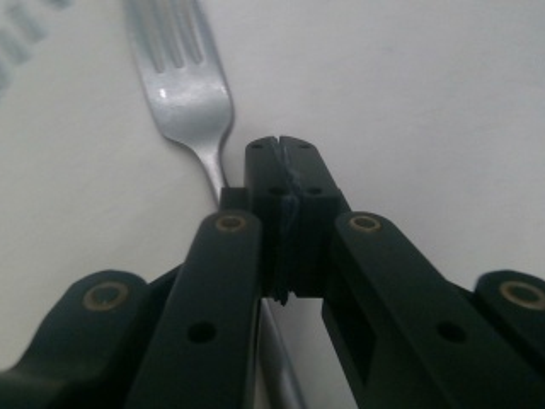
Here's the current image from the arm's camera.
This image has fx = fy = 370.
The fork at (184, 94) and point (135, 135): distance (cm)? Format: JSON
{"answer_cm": 1.9}
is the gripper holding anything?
Nothing visible between the jaws
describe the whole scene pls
A dark two-jaw gripper with brass-coloured rings at its joints reaches up from the bottom of the frame, its tips together. A silver fork lies on a plain off-white surface, partly hidden behind the gripper. There are some blurry grey-blue stripes in the top left corner.
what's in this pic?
A wrist-camera style view of a dark gripper with its jaws together, over a metal fork on a pale surface.
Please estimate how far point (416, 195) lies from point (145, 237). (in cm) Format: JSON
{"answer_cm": 8.3}
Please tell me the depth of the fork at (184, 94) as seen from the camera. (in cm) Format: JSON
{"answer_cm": 10.7}
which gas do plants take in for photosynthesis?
Carbon dioxide
